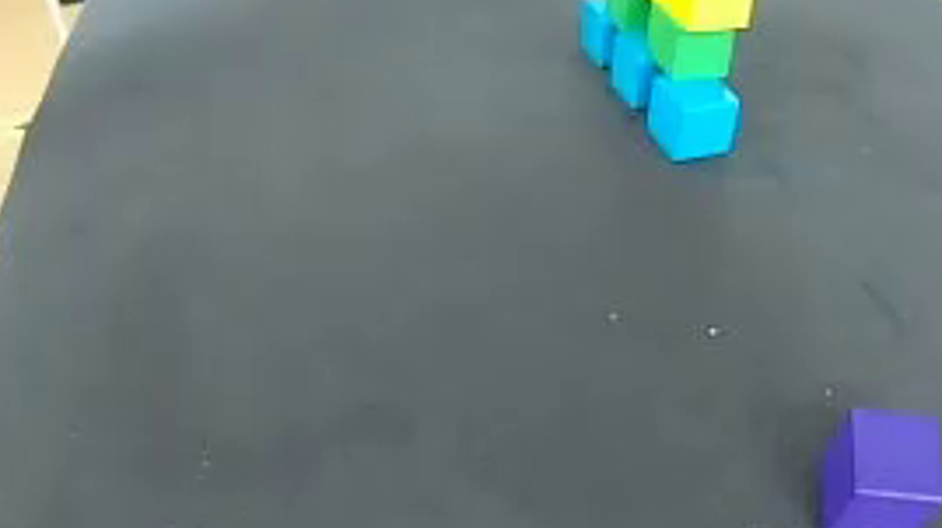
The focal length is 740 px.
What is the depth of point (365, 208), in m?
0.316
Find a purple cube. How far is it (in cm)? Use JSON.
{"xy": [884, 480], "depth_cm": 18.3}
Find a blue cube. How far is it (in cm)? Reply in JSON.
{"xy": [691, 113], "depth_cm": 31.4}
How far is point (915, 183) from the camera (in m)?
0.316
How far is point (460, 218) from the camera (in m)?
0.308
